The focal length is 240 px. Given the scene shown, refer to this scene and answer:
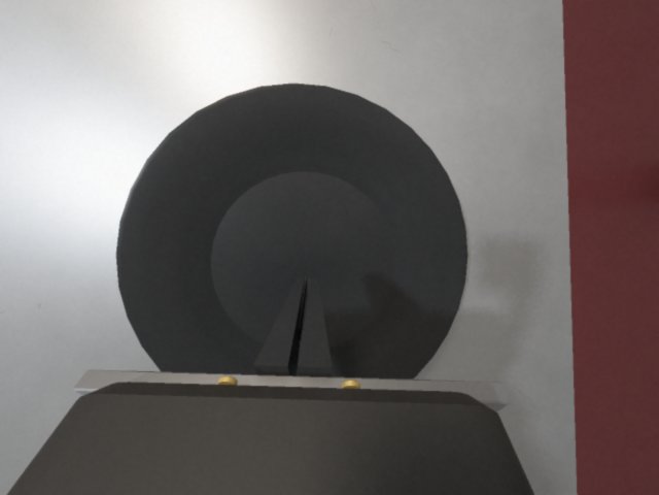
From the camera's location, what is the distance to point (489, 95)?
18.0 centimetres

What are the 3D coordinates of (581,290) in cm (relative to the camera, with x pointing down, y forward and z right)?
(24.1, 133.5, 142.3)

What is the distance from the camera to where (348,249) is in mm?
177

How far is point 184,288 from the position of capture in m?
0.160

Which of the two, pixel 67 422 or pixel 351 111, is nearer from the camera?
pixel 67 422

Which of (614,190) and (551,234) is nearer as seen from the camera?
(551,234)

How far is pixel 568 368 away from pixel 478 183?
7.78 inches

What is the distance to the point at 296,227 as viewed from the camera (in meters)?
0.170

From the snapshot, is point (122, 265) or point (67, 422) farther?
point (122, 265)

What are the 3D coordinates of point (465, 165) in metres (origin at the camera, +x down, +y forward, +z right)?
(-0.064, 0.185, 0.107)

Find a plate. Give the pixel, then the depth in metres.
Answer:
[287,219], 0.169 metres

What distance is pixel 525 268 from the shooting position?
202mm

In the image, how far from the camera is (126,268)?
0.146m

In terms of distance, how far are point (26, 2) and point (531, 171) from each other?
1.171ft

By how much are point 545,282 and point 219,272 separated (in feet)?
0.882

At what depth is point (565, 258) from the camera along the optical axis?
20.6cm

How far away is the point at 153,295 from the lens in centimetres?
15.3

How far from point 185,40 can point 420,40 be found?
15.9cm
